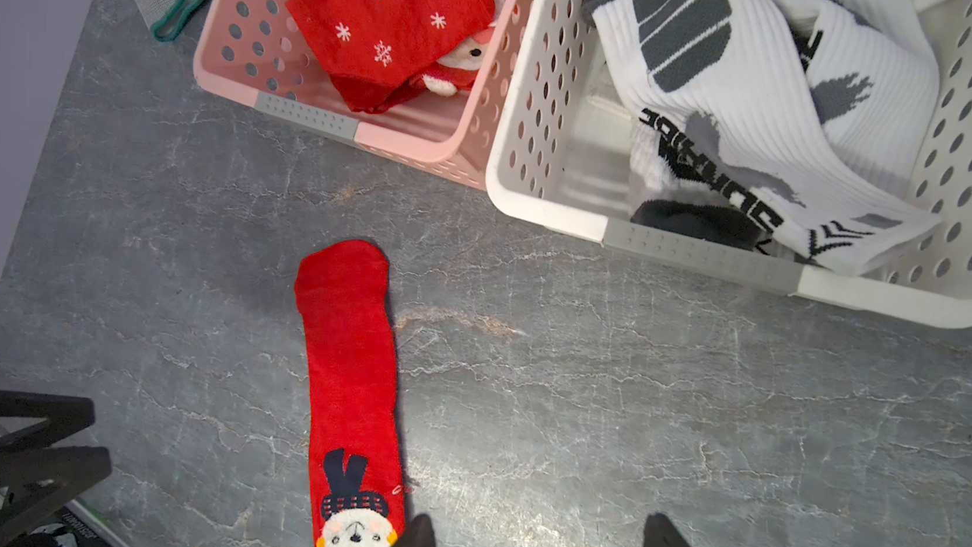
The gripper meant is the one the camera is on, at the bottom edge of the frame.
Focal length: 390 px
Distance between end-effector fingertips and the red snowflake sock at [344, 274]?
(A) 18.8 centimeters (B) 8.9 centimeters (C) 27.4 centimeters (D) 13.0 centimeters
C
